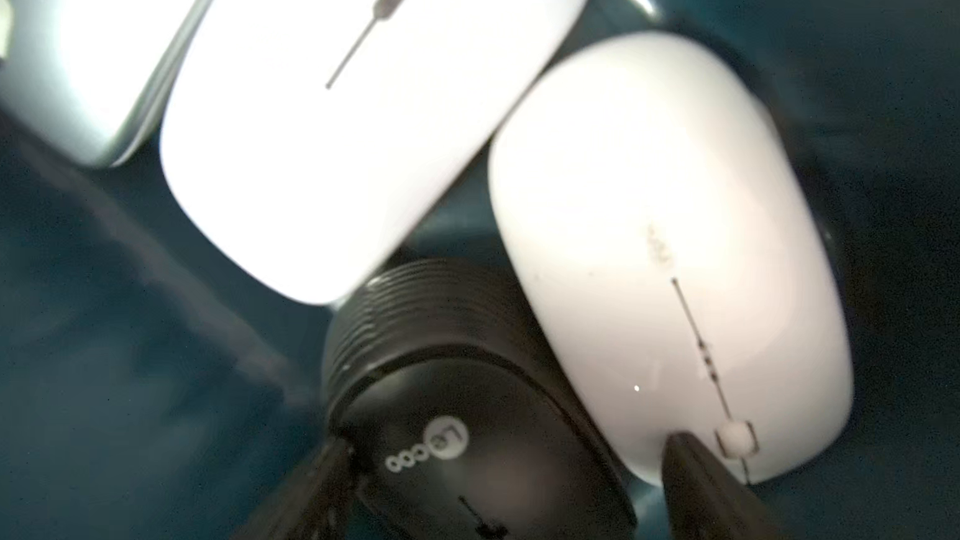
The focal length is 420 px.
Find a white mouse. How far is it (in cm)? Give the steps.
Position in the image: (666, 251)
Opposite edges: (579, 52), (768, 477)
Span in the image = √((768 − 579)² + (477 − 52)²) = 465 px
Actual span ≈ 9.4 cm
Depth = focal length × actual span ÷ span in the image = 420 × 9.4 ÷ 465 = 8.5 cm
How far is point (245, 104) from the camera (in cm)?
8.1
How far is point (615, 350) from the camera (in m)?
0.085
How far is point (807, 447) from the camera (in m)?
0.090
